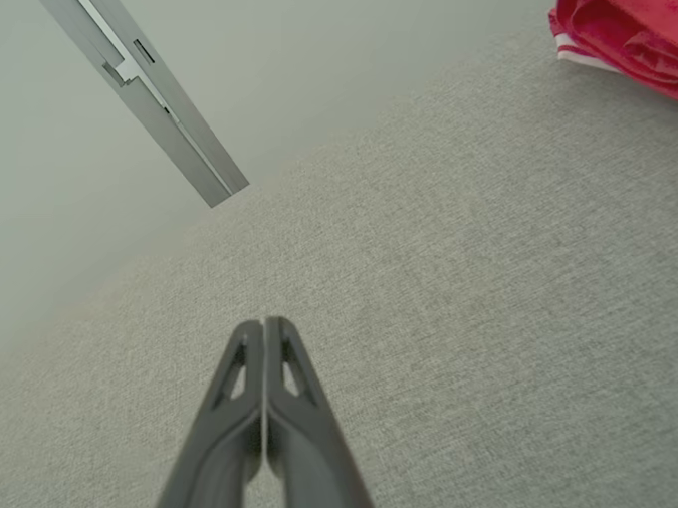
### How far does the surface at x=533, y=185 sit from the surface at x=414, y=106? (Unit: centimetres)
The surface at x=414, y=106 and the surface at x=533, y=185 are 16 centimetres apart.

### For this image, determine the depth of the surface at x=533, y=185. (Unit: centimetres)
The estimated depth of the surface at x=533, y=185 from the camera is 26 centimetres.

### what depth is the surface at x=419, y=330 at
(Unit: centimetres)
The surface at x=419, y=330 sits 22 centimetres from the camera.

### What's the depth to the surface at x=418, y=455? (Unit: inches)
In camera coordinates, the surface at x=418, y=455 has a depth of 7 inches.

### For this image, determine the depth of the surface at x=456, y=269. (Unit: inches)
The camera is separated from the surface at x=456, y=269 by 9 inches.

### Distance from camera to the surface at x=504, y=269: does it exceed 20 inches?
No

